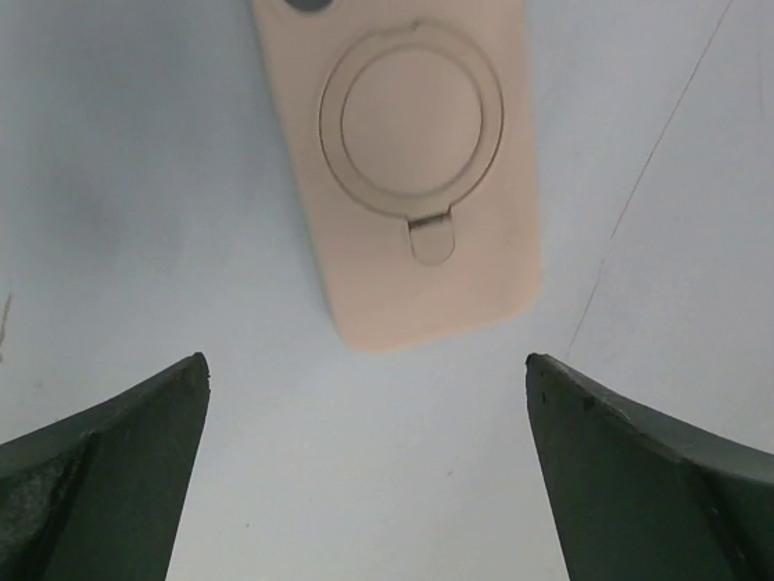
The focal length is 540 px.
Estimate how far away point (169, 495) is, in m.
0.121
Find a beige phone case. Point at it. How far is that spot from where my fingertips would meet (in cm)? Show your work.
Where the fingertips would meet: pixel (364, 369), depth ≈ 14.9 cm
Beige phone case: pixel (401, 86), depth ≈ 16.1 cm
Forward = object depth − fingertip depth = 16.1 − 14.9 = 1.2 cm
Right of the fingertips ≈ 1.1 cm
Down from the fingertips ≈ -8.3 cm
Straight-line distance = √(forward² + right² + down²) = √(1.2² + 1.1² + (-8.3)²) = 8.5 cm
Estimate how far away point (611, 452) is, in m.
0.097
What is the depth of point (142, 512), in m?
0.107
